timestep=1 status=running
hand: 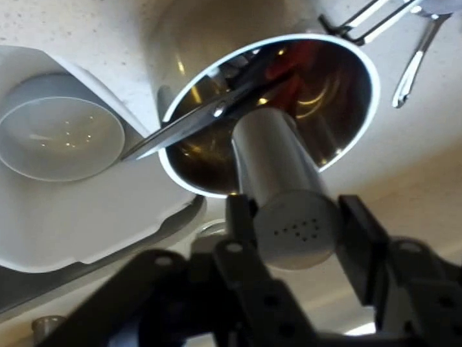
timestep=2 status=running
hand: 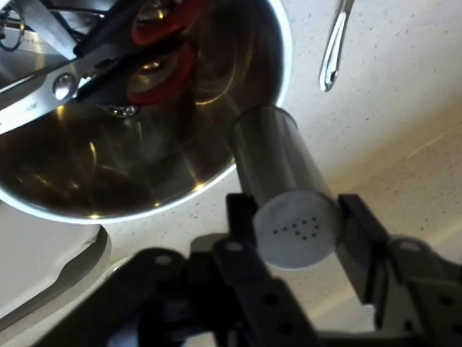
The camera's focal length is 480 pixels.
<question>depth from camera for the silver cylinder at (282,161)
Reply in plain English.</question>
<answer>Its depth is about 172 mm.</answer>
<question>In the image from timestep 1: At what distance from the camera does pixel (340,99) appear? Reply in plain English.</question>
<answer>It's roughly 413 mm from the lens.</answer>
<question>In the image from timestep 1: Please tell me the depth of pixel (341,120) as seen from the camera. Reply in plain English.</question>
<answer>It's roughly 414 mm from the lens.</answer>
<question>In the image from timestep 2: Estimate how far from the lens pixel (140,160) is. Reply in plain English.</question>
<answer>Somewhere near 309 mm.</answer>
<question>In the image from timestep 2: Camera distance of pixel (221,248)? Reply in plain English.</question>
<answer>It's about 126 mm away.</answer>
